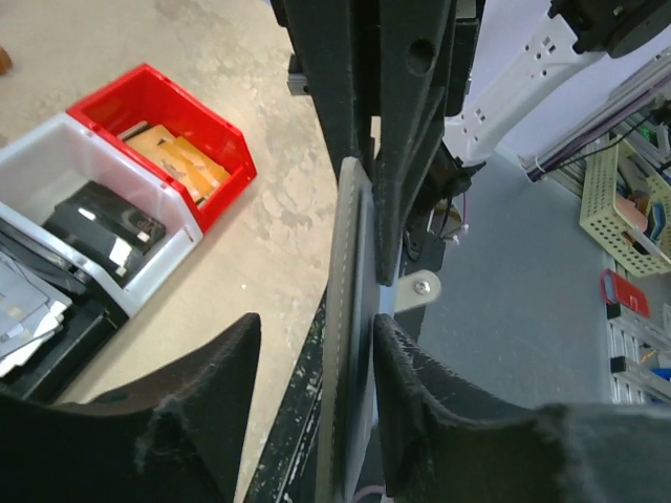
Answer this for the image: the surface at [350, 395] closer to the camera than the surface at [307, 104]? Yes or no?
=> yes
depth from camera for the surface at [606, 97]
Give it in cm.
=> about 74.7 centimetres
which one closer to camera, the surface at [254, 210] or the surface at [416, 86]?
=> the surface at [416, 86]
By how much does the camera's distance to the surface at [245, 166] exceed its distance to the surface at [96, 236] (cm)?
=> about 9.0 centimetres
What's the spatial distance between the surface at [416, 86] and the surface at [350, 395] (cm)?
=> about 9.1 centimetres
